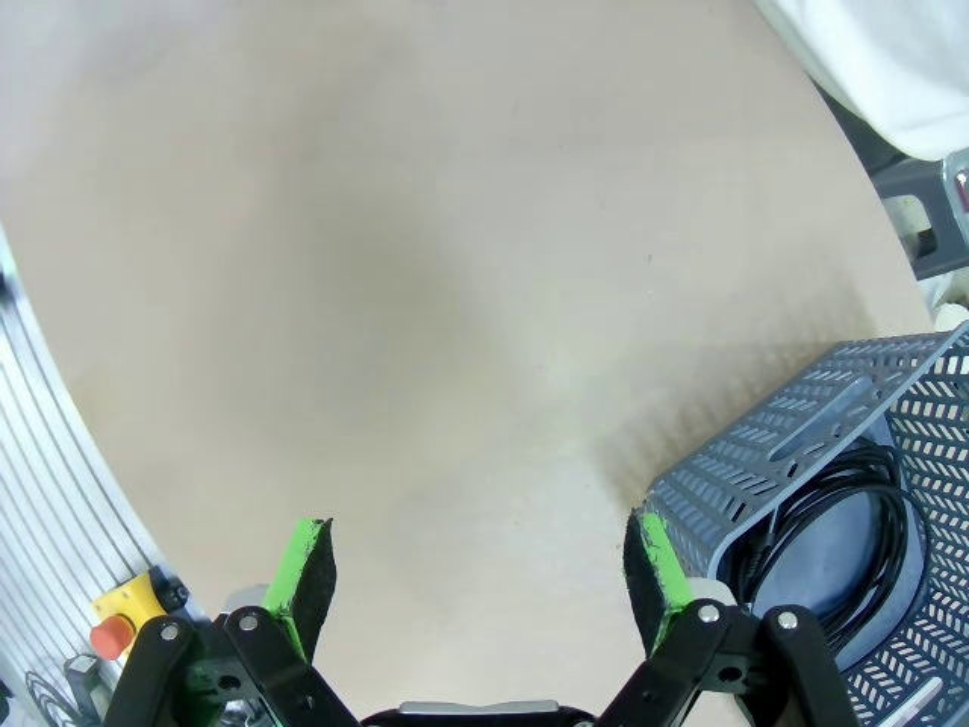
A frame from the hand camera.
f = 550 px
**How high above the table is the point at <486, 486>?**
0 millimeters

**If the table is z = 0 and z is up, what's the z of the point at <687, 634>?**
250 millimeters

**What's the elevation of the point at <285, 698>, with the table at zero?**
261 millimeters

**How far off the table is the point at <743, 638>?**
250 millimeters

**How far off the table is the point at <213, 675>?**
251 millimeters

